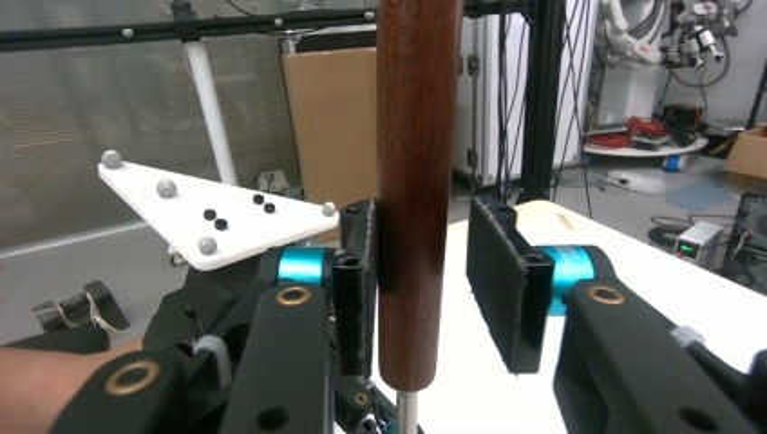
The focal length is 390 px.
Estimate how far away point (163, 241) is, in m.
2.113
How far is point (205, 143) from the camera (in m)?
2.373
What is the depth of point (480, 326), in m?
0.426
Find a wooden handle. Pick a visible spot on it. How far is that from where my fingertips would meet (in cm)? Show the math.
Where the fingertips would meet: at (414, 239), depth ≈ 11.2 cm
Wooden handle: at (418, 24), depth ≈ 8.1 cm
Ahead = object depth - fingertip depth = 8.1 - 11.2 = -3.1 cm
Right of the fingertips ≈ -0.2 cm
Down from the fingertips ≈ -4.6 cm
Straight-line distance = √(ahead² + right² + down²) = √((-3.1)² + (-0.2)² + (-4.6)²) = 5.6 cm
